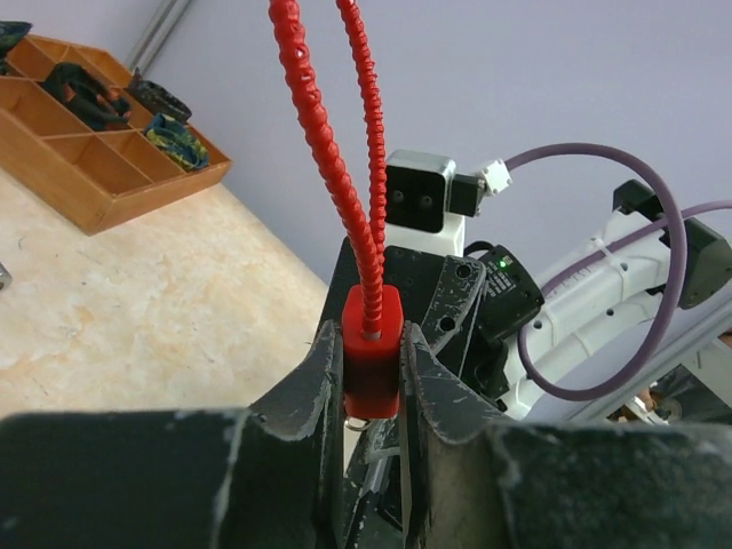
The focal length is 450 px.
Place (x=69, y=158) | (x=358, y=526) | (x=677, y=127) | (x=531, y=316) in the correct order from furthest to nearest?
(x=677, y=127) → (x=69, y=158) → (x=358, y=526) → (x=531, y=316)

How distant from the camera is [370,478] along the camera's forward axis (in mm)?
486

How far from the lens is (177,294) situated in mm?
478

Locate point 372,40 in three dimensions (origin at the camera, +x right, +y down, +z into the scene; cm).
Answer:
(0.1, -38.6, 72.9)

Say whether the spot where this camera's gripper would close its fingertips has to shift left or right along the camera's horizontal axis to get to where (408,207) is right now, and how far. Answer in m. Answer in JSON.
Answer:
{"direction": "right", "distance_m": 0.022}

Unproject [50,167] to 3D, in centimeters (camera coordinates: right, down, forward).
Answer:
(-30.6, -10.3, 42.1)

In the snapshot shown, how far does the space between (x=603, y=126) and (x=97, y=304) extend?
0.727 meters

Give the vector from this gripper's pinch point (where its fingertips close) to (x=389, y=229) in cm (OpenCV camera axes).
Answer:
(1.0, -4.8, 13.5)

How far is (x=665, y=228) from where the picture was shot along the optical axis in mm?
366

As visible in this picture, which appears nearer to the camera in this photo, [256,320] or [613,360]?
[256,320]

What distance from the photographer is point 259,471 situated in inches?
1.64

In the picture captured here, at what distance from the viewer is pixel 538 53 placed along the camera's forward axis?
0.691 meters

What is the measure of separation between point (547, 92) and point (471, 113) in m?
0.120

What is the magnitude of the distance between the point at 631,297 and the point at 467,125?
432mm

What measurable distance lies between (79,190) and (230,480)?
489 millimetres

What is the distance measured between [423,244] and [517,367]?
0.542 ft

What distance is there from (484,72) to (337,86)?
241 millimetres

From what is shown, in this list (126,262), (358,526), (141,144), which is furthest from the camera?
(141,144)

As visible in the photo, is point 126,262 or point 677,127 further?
point 677,127

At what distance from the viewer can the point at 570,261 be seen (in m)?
0.383

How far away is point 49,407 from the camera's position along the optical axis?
0.981ft

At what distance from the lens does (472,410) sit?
0.077 meters

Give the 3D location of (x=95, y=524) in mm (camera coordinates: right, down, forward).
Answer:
(-18, 16, 29)

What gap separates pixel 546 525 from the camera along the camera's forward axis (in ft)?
0.095

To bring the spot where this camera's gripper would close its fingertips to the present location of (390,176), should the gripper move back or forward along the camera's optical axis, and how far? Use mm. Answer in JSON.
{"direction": "forward", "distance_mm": 115}

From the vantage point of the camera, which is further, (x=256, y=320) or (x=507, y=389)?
(x=256, y=320)

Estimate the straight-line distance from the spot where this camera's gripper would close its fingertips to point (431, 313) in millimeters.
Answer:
85
